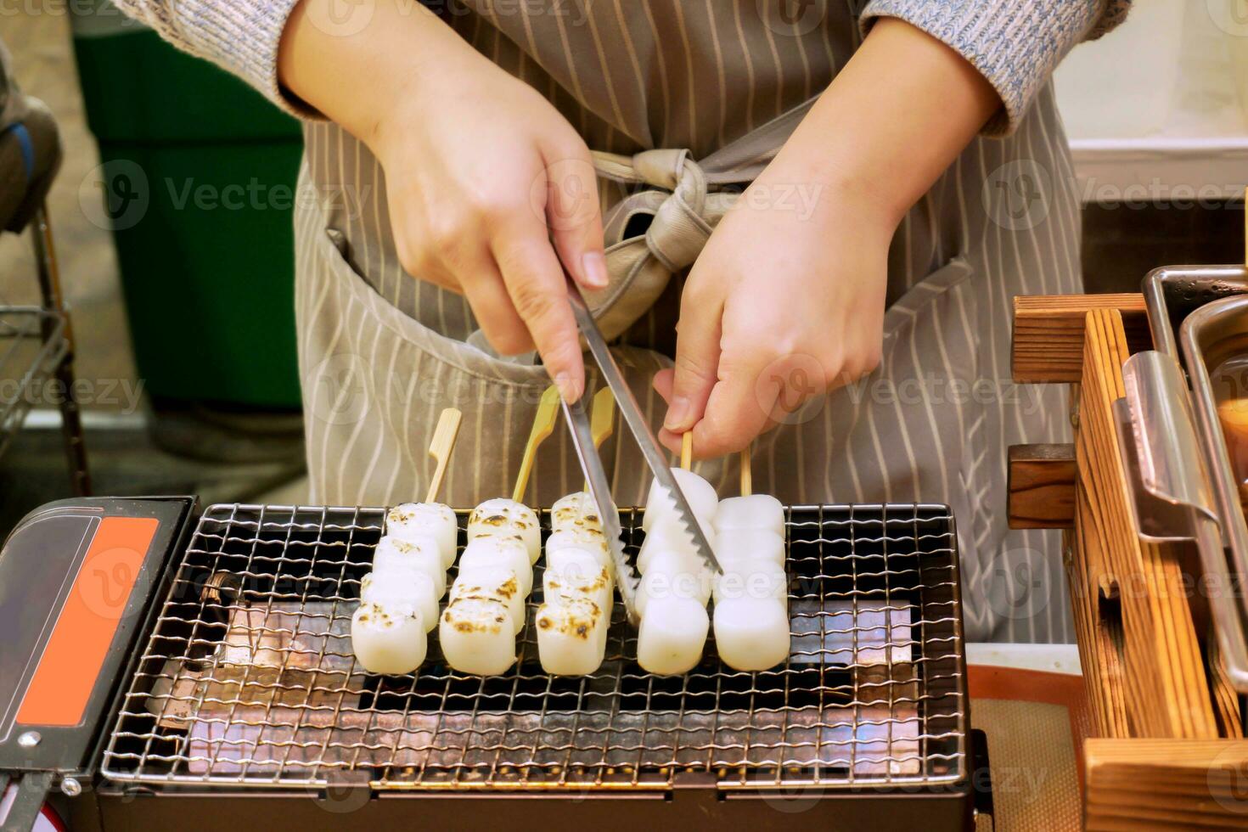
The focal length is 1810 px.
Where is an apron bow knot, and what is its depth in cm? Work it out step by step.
Pixel: (671, 213)
Opposite edges: (591, 308), (812, 98)
Size in pixels = √((812 − 591)² + (308 − 98)²) = 305 px
Physical size ≈ 12.4 cm
Distance from the camera = focal length × physical size ÷ size in pixels = 1810 × 12.4 ÷ 305 = 73.6 cm
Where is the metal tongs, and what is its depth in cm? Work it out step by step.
Pixel: (645, 448)
Opposite edges: (570, 281), (635, 622)
Size in pixels = √((635 − 570)² + (622 − 281)²) = 347 px
Physical size ≈ 12.4 cm
Distance from the camera = focal length × physical size ÷ size in pixels = 1810 × 12.4 ÷ 347 = 64.7 cm
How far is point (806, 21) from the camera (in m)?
0.737
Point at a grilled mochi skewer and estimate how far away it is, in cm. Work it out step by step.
Pixel: (674, 579)
Opposite edges: (666, 674), (684, 454)
Size in pixels = √((684 − 666)² + (674 − 454)²) = 221 px
Physical size ≈ 7.7 cm
Distance from the camera = focal length × physical size ÷ size in pixels = 1810 × 7.7 ÷ 221 = 63.1 cm
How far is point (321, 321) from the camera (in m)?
0.854
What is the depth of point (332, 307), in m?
0.846
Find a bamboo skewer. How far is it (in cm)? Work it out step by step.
Pixel: (536, 438)
Opposite edges: (515, 500), (555, 387)
Size in pixels = √((555 − 515)² + (500 − 387)²) = 120 px
Physical size ≈ 4.8 cm
Distance from the camera = focal length × physical size ÷ size in pixels = 1810 × 4.8 ÷ 120 = 72.4 cm
